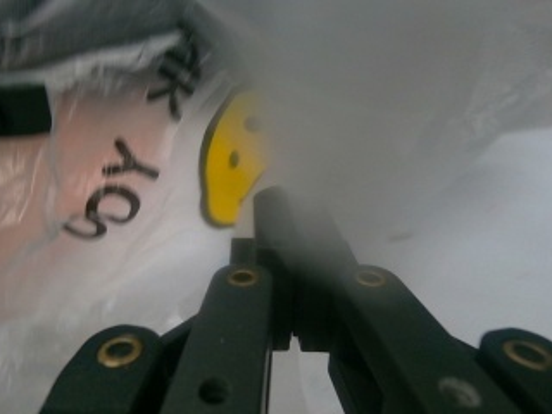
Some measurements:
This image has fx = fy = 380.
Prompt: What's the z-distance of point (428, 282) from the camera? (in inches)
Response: around 10.2 in

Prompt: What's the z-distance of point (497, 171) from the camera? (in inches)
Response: around 14.2 in

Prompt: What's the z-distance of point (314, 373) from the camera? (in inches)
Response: around 8.2 in

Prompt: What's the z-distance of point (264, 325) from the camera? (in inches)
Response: around 2.4 in

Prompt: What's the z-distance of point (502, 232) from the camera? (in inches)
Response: around 11.4 in

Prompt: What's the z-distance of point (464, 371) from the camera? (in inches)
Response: around 2.1 in

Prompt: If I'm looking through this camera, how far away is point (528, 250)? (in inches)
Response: around 10.6 in

